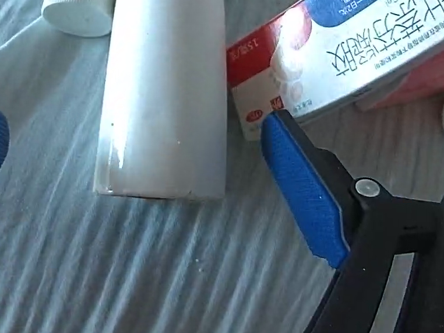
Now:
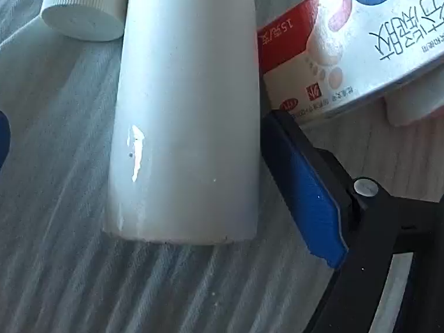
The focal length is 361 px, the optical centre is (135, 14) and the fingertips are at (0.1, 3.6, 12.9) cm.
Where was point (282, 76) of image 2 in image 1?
[248, 90]
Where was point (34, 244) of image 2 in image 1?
[37, 216]
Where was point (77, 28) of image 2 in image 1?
[73, 25]
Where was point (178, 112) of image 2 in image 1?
[158, 94]
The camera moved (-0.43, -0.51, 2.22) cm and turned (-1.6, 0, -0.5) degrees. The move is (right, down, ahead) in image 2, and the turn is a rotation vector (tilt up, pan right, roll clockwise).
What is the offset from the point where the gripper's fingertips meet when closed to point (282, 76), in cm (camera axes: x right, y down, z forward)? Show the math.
Same point in image 1: (248, 90)
Lens distortion: too large to triangulate
Depth ≈ 11.3 cm
Right of the camera ≈ 5.0 cm
Down from the camera ≈ 2.1 cm
Offset = (right, down, depth) − fingertips = (5.0, 2.1, 11.3) − (0.1, 3.6, 12.9) = (4.9, -1.5, -1.6) cm
Between the fingers? no
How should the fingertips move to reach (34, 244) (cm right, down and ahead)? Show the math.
Same point in image 1: (37, 216)
Lens distortion: too large to triangulate
Depth ≈ 11.1 cm
Right of the camera ≈ -3.8 cm
Down from the camera ≈ 8.6 cm
Offset = (right, down, depth) − fingertips = (-3.8, 8.6, 11.1) − (0.1, 3.6, 12.9) = (-3.9, 5.0, -1.8) cm
Between the fingers? no
